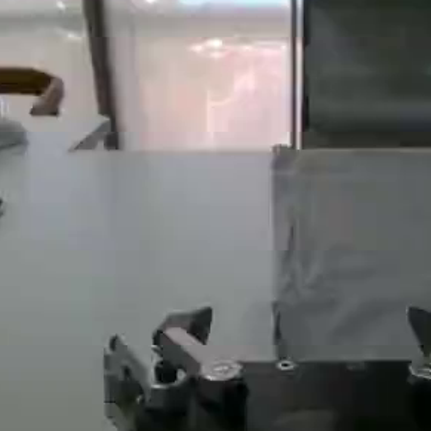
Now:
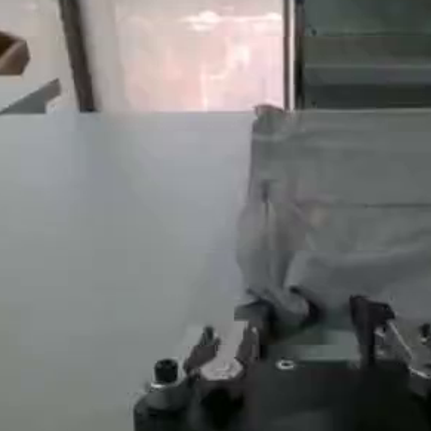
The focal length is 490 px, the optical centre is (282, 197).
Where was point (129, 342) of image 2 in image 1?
[208, 301]
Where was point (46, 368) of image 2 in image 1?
[161, 313]
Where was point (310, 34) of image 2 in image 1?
[315, 74]
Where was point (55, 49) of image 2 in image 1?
[85, 86]
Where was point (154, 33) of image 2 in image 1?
[174, 70]
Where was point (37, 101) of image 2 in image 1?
[94, 139]
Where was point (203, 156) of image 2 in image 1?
[237, 186]
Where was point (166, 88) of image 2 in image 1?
[183, 119]
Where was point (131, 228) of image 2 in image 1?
[194, 236]
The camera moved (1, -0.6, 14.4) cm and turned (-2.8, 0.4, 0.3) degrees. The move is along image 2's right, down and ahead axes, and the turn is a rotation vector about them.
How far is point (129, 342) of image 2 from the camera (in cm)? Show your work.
In image 1: (208, 301)
Lens distortion: small
Corrected for the turn = (208, 301) rotated by (2.8, -0.4, -0.3) degrees = (206, 277)
Parallax in x = 206 − 129 = 77 px
Pixels from centre = 206 − 282 = -76 px
Depth = (focal length × move right − pixels from centre × move ahead) / parallax = (490 × 1 − (-76) × 14.4) / 77 = (490 − (-1094.4)) / 77 = 1584.4 / 77 = 20.6 cm
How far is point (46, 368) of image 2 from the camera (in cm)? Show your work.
In image 1: (161, 313)
Lens distortion: small
Corrected for the turn = (161, 313) rotated by (2.8, -0.4, -0.3) degrees = (159, 289)
Parallax in x = 159 − 46 = 113 px
Pixels from centre = 159 − 282 = -123 px
Depth = (focal length × move right − pixels from centre × move ahead) / parallax = (490 × 1 − (-123) × 14.4) / 113 = (490 − (-1771.2)) / 113 = 2261.2 / 113 = 20.0 cm
